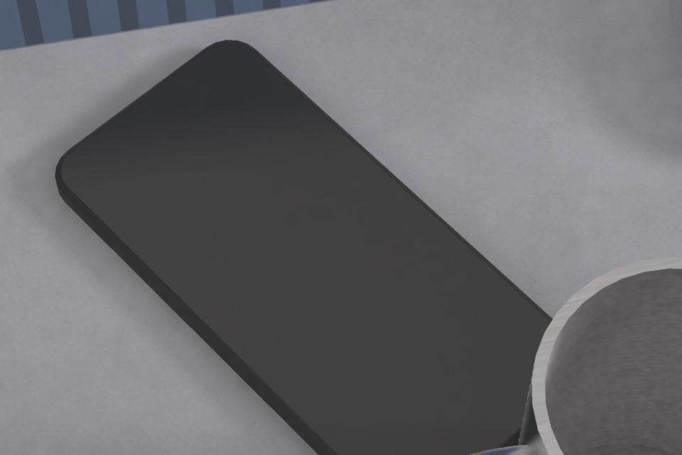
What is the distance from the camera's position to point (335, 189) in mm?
612

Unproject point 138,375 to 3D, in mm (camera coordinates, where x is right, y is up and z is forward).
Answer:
(-57, -42, 590)

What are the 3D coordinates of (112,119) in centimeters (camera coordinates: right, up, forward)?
(-6.8, 3.2, 62.3)

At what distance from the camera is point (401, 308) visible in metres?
0.592

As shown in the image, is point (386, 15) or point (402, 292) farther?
point (386, 15)

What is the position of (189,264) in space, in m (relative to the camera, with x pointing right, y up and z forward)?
(-0.044, -0.010, 0.599)

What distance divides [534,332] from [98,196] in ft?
0.436

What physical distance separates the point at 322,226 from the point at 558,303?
0.235 ft

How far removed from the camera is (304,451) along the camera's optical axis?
1.900 feet

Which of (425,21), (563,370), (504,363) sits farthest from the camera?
(425,21)

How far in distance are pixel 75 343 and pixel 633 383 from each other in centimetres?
16.1

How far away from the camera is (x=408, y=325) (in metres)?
0.590

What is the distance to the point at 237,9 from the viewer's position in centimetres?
114.4

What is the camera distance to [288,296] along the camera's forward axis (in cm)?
59.4

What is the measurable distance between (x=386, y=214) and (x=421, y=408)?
0.206 ft

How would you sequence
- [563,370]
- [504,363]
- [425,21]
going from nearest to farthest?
[563,370] → [504,363] → [425,21]

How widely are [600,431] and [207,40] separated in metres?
0.179

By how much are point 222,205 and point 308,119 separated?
0.039 meters

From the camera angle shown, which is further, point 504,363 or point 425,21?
point 425,21

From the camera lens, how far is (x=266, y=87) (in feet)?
2.065

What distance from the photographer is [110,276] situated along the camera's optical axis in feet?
1.989

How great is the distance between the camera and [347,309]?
1.942 feet

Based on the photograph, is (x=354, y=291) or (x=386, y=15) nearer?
(x=354, y=291)
